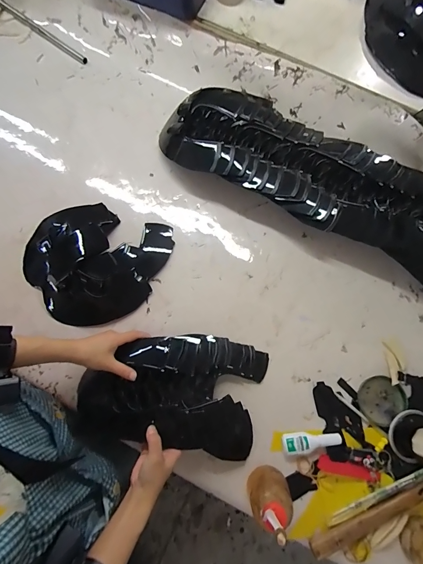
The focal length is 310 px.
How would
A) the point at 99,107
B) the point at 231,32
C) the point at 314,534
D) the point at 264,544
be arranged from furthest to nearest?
the point at 264,544 > the point at 99,107 > the point at 231,32 > the point at 314,534

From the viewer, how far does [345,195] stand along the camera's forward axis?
1.850 ft

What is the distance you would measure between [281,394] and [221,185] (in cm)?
41.3

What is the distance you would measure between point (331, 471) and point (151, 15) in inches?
36.57

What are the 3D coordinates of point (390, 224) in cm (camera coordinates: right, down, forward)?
(30.4, -9.8, 52.7)

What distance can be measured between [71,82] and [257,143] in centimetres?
45.5

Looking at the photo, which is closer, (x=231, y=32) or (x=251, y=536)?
(x=231, y=32)

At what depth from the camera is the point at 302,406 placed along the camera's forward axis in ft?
1.77

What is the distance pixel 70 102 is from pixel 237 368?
0.69 metres

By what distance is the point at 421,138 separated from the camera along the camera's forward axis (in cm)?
56.6

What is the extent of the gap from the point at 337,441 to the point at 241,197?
47.2 cm

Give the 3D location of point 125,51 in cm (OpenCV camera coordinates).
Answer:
(-19.1, -51.5, 69.3)

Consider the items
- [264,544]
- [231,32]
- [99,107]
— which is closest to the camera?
[231,32]

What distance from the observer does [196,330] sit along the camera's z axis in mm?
566

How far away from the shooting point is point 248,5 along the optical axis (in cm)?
61.1

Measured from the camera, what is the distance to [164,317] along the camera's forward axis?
574 mm

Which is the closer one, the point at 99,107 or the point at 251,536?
the point at 99,107

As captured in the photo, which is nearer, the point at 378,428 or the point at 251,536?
the point at 378,428

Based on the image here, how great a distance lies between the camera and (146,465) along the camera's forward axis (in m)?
0.45

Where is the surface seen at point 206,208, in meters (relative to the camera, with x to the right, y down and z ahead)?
(-0.009, -0.147, 0.622)

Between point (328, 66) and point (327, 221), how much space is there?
30.5cm

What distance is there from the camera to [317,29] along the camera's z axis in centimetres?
59.7

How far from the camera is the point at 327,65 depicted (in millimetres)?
586
